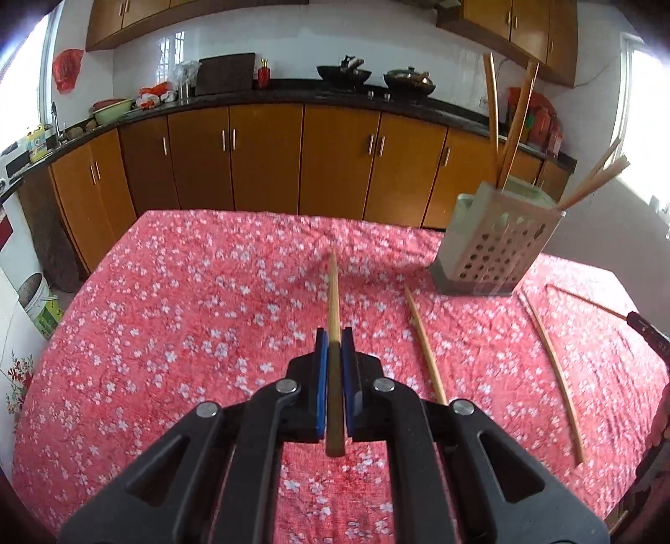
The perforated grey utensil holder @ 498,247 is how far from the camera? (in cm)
23.8
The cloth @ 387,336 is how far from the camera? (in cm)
23.5
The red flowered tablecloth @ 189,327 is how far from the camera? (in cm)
21.3
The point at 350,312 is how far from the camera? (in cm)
25.3
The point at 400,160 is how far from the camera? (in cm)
124.7
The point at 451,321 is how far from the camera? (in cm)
25.6
